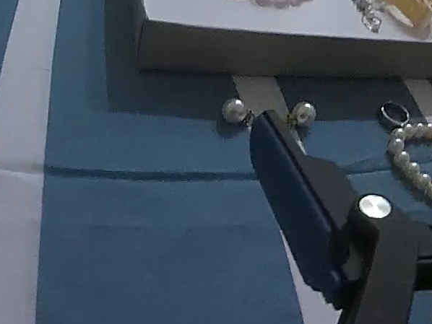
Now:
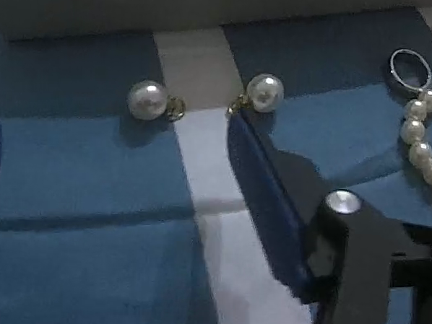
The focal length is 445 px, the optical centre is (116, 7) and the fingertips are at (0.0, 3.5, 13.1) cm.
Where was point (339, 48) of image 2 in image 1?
[348, 97]
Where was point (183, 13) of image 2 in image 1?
[253, 64]
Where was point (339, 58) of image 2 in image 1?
[348, 102]
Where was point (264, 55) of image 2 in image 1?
[300, 95]
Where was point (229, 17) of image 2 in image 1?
[280, 71]
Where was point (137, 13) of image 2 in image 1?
[226, 59]
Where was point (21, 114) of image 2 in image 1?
[149, 113]
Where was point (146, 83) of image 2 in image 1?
[235, 99]
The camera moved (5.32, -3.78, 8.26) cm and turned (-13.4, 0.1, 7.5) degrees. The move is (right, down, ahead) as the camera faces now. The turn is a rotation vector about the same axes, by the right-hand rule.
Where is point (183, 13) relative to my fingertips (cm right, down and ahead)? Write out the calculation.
In image 1: (253, 64)
Lens distortion: small
Corrected for the turn = (253, 64) rotated by (13.4, -0.1, -7.5) degrees = (252, -59)
Parallax in y = -59 − 13 = -72 px
Pixels from centre = -59 − 7 = -66 px
Depth = (focal length × move down − pixels from centre × move ahead) ÷ parallax = (445 × (-3.78) − (-66) × 8.26) ÷ (-72) = (-1682.1 − (-545.16)) ÷ (-72) = -1136.94 ÷ (-72) = 15.8 cm
Right of the camera = (x − centre x) × depth ÷ focal length = (183 − 116) × 15.8 ÷ 445 = 2.4 cm
Down from the camera = (y − centre y) × depth ÷ focal length = (13 − 7) × 15.8 ÷ 445 = 0.2 cm
From the fingertips = (right, down, depth) − fingertips = (2.4, 0.2, 15.8) − (0.0, 3.5, 13.1) = (2.4, -3.3, 2.7) cm
Between the fingers? no
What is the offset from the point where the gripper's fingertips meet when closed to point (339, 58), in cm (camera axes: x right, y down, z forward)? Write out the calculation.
In image 1: (348, 102)
Lens distortion: too large to triangulate
Depth ≈ 16.1 cm
Right of the camera ≈ 8.9 cm
Down from the camera ≈ 2.0 cm
From the fingertips = (right, down, depth) − fingertips = (8.9, 2.0, 16.1) − (0.0, 3.5, 13.1) = (8.9, -1.5, 3.0) cm
Between the fingers? no
